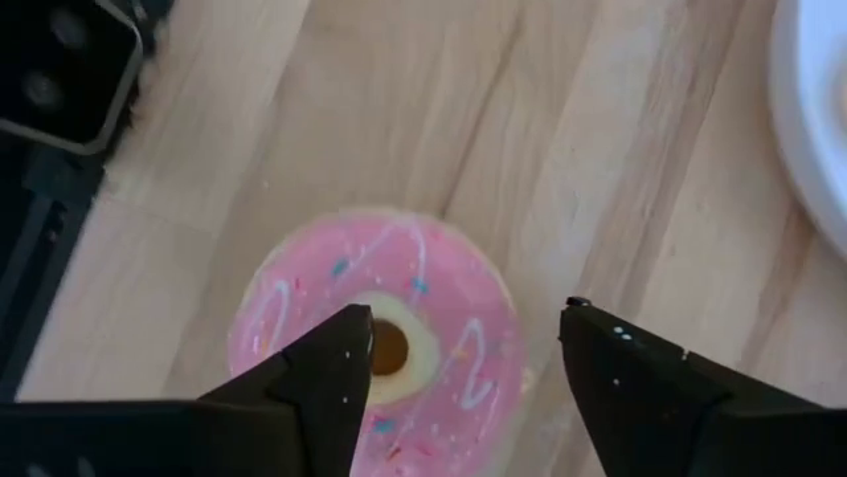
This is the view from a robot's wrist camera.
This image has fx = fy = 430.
[INFO] lateral move to align with the pink donut seen at (392, 253): 0.8 inches to the left
[INFO] TCP approach offset of the pink donut seen at (392, 253): 0.5 inches
